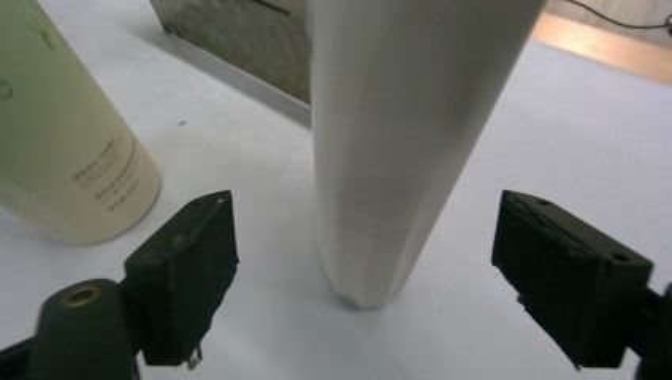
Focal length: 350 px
Report the depth difference of the spot at (156,87) with respect to the spot at (170,350).
23.2 centimeters

Checking: how far is the spot at (520,165) from my camera right now?
25.4 centimeters

Is it the spot at (322,314) or the spot at (609,160) that's closer to the camera?
The spot at (322,314)

How far is the spot at (637,124) from me, looking through this camera?
27.5 centimeters

Is the spot at (606,190) out past 20 centimeters from the camera? Reply YES or NO.
YES

From the spot at (170,350), how far is the spot at (637,124)?
35.6 centimeters

